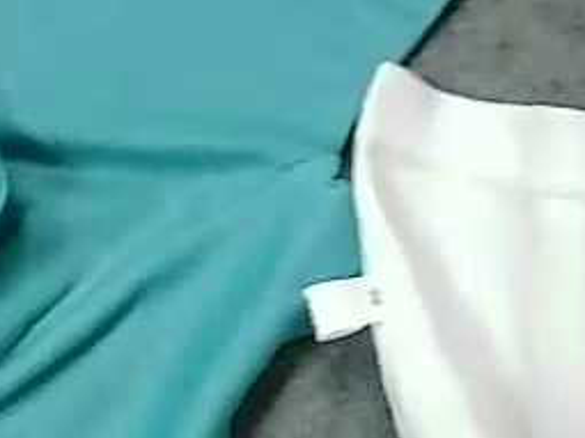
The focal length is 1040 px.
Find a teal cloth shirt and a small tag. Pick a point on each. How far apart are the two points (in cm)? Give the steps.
Teal cloth shirt: pixel (49, 60), depth ≈ 26.7 cm
Small tag: pixel (340, 306), depth ≈ 25.9 cm
Difference in the image plane ≈ 9.7 cm
Depth difference = 26.7 - 25.9 = 0.8 cm
Total distance = √(difference in the image plane² + depth difference²) = √(9.7² + 0.8²) = 9.7 cm
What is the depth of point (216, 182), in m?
0.265
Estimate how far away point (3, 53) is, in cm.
27.1
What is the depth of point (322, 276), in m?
0.258
